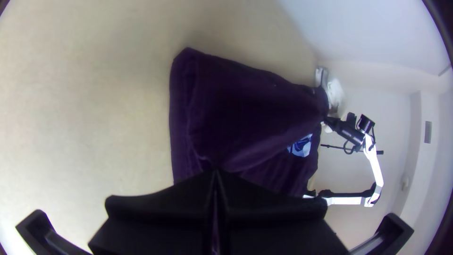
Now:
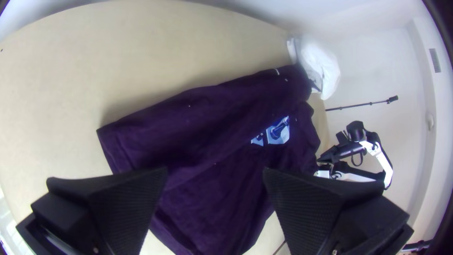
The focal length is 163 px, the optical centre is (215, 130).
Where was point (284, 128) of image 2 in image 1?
[307, 143]
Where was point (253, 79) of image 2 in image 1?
[301, 88]
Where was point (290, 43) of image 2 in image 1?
[318, 72]
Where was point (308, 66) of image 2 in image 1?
[328, 97]
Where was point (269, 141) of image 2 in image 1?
[292, 151]
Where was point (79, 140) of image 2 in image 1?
[135, 51]
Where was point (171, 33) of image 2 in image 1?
[259, 10]
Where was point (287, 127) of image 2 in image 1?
[309, 143]
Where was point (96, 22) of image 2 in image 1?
out of view
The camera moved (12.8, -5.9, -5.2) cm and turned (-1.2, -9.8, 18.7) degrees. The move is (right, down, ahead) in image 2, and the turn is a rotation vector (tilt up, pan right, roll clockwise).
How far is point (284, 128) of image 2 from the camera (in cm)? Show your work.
In image 1: (307, 143)
Lens distortion: too large to triangulate
Estimated depth ≈ 38.8 cm
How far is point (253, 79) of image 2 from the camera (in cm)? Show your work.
In image 1: (301, 88)
Lens distortion: too large to triangulate
Estimated depth ≈ 35.2 cm
